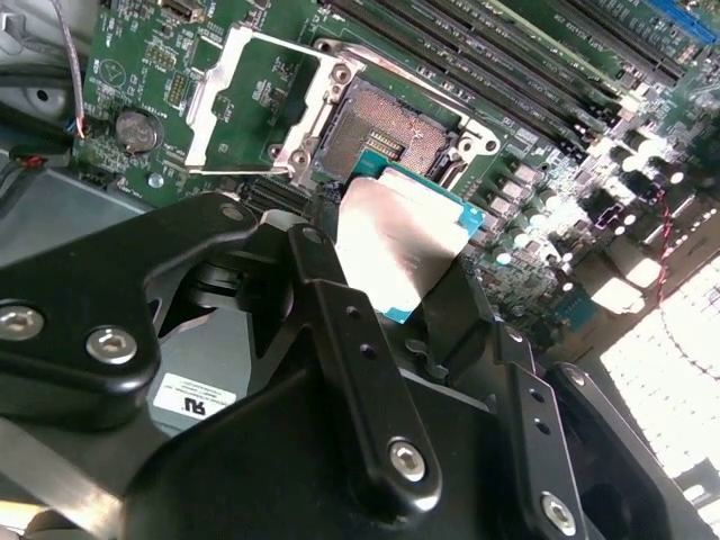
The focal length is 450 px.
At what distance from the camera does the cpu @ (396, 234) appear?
144 millimeters.

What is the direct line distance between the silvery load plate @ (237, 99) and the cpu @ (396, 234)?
125 millimeters.

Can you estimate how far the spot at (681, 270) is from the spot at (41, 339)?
270 millimeters.

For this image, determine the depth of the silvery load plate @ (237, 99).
217 millimeters.

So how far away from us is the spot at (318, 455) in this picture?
65 millimeters.

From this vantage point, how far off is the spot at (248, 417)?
65 millimeters.

